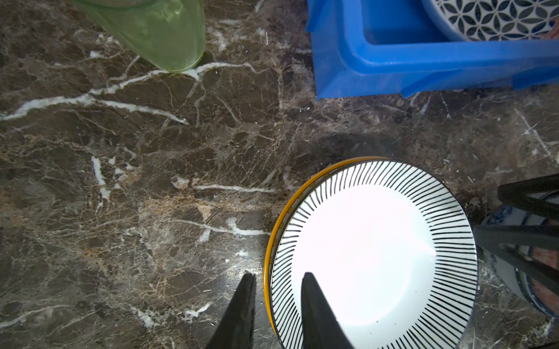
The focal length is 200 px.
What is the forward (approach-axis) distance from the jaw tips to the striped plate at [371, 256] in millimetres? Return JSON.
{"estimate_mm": 90}
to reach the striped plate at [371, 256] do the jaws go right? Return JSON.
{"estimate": true}
